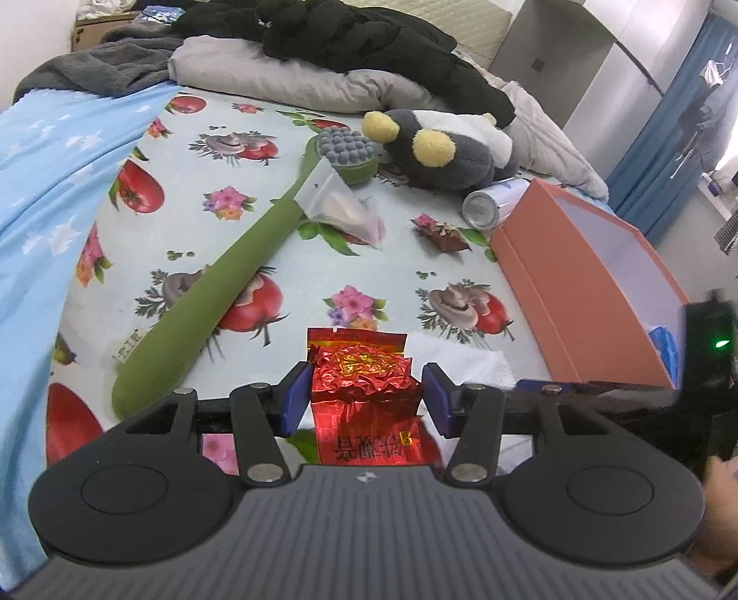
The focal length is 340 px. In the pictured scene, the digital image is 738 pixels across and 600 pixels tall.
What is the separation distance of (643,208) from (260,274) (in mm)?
2642

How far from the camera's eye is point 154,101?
0.439m

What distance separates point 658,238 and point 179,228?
2.774m

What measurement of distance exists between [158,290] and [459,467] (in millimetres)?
269

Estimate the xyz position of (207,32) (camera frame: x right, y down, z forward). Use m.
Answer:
(-0.398, -0.635, 0.605)

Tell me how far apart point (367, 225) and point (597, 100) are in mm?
2165

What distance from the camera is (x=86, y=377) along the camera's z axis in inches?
6.14

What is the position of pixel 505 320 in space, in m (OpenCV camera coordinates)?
(0.158, 0.035, 0.376)

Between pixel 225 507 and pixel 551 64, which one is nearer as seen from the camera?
pixel 225 507

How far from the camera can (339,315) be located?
0.990ft

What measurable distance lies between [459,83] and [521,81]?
1.837 meters

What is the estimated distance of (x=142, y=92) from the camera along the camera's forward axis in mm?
453

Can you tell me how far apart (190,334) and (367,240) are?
8.73 inches

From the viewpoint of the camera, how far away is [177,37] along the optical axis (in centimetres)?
61.3

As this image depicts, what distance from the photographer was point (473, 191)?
50.7 centimetres

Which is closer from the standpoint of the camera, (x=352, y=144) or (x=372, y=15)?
(x=352, y=144)

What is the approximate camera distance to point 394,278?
1.173ft

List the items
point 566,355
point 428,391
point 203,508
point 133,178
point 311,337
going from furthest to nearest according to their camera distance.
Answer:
point 566,355
point 133,178
point 311,337
point 428,391
point 203,508

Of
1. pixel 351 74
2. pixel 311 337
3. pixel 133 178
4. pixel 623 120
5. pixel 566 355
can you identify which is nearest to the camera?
pixel 311 337

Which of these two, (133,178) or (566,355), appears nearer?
(133,178)

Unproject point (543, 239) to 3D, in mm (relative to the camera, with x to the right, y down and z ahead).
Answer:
(211, -61, 379)

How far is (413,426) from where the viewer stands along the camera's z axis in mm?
142

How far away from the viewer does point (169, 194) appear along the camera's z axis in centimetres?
31.7
